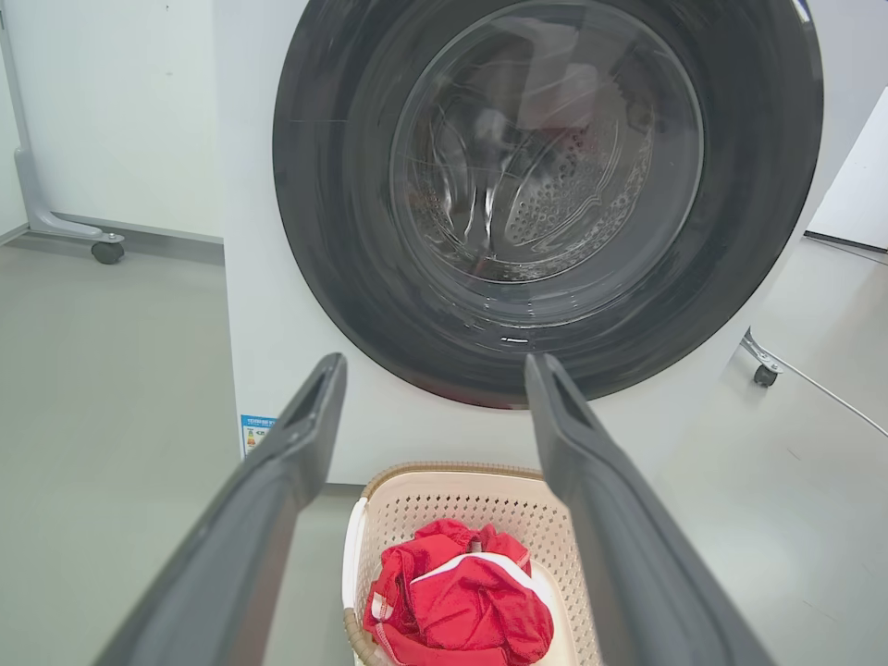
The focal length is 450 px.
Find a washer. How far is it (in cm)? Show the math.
Location: (524, 183)
Opposite edges: (226, 241), (790, 241)
Size in pixels = 790 − 226 = 564 px
Actual size ≈ 58.0 cm
Depth = focal length × actual size ÷ size in pixels = 450 × 58.0 ÷ 564 = 46.3 cm
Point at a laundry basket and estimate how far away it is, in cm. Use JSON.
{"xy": [421, 493], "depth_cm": 56.4}
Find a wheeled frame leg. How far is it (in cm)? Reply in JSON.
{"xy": [754, 350], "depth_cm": 132.5}
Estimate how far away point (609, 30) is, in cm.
36.7
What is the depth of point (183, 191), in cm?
117.2
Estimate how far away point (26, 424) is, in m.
0.692
